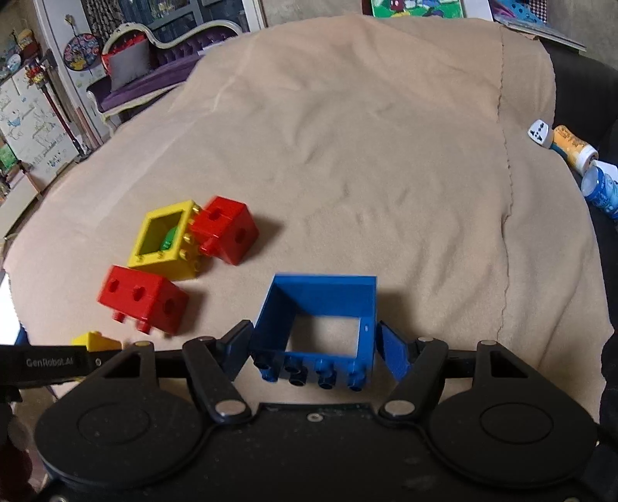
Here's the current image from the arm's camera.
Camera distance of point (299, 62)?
Around 45.6 cm

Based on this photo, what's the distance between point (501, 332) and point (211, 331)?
Around 21.4 cm

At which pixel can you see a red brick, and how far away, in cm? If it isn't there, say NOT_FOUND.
(142, 303), 18.3 cm

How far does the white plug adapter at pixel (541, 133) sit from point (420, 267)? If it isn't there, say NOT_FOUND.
Around 37.2 cm

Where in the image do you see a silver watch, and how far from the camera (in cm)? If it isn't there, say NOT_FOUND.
NOT_FOUND

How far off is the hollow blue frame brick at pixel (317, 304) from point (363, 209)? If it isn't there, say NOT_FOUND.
Around 10.6 cm

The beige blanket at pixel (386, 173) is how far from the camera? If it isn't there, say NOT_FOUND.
Around 27.4 cm

